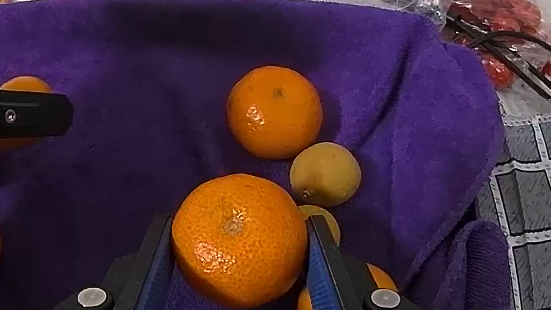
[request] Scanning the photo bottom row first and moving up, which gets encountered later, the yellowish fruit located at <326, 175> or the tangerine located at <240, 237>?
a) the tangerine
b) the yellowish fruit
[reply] b) the yellowish fruit
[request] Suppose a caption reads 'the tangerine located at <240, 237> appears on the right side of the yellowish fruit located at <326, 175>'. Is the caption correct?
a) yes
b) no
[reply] b) no
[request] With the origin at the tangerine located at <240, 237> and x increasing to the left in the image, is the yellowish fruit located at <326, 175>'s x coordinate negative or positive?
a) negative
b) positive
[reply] a) negative
